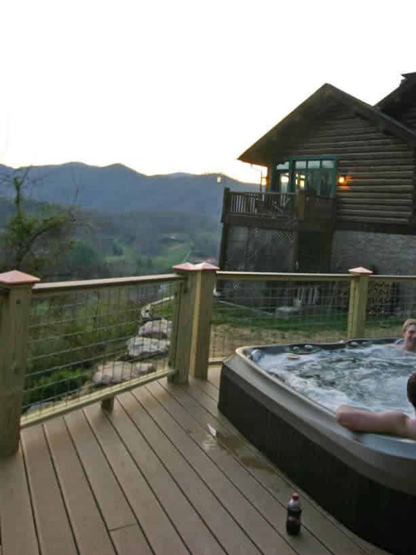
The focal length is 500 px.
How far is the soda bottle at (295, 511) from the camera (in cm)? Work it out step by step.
Endpoints: (294, 492), (293, 536)
Real size: about 19.6 cm
Size in the image = sqrt((294 - 293)^2 + (536 - 492)^2) = 44 px
Depth = focal length * real size / size in the image = 500 * 19.6 / 44 = 222.7 cm
